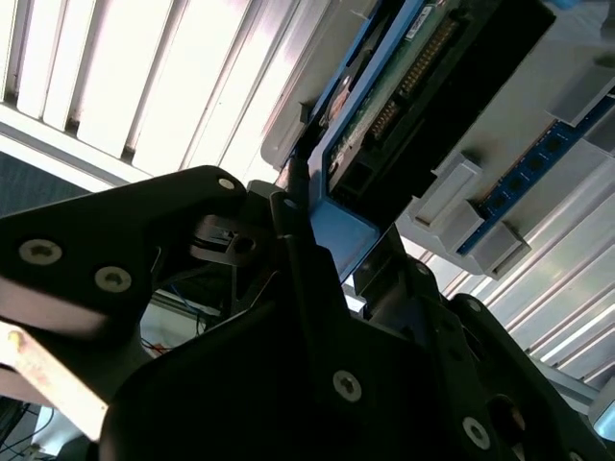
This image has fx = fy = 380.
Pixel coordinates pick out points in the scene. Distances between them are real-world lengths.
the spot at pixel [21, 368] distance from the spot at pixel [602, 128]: 0.31 metres
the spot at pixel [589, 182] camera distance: 0.27 metres
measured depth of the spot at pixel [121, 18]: 0.22 metres
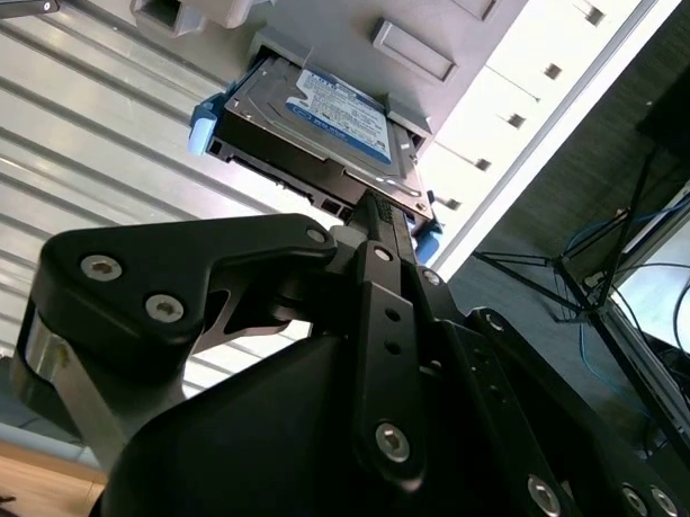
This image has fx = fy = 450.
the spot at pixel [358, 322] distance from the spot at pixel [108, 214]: 0.36 metres
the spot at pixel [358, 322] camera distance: 0.09 metres
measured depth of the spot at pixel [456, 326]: 0.10 metres
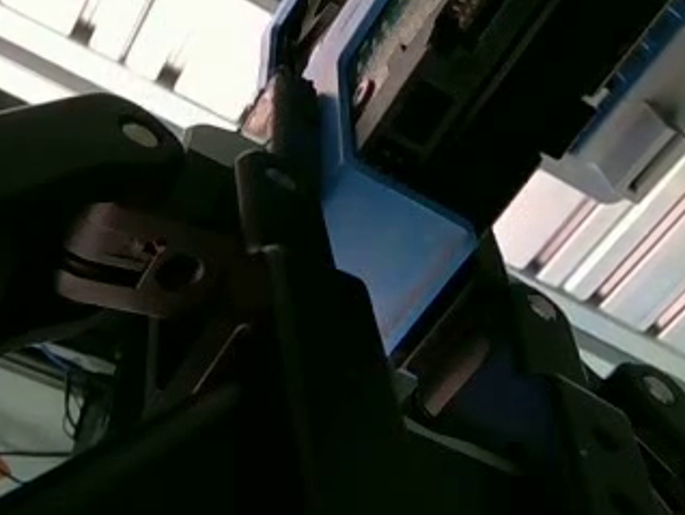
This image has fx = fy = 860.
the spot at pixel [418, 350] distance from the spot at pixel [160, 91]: 0.26 metres
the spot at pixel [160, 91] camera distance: 0.37 metres
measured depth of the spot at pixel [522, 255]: 0.42 metres
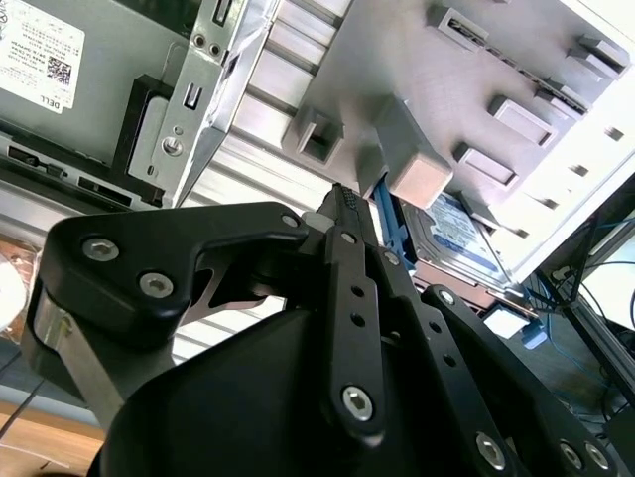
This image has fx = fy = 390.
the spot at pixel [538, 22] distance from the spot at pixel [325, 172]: 0.20 metres
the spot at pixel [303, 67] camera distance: 0.32 metres
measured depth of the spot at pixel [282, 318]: 0.09 metres
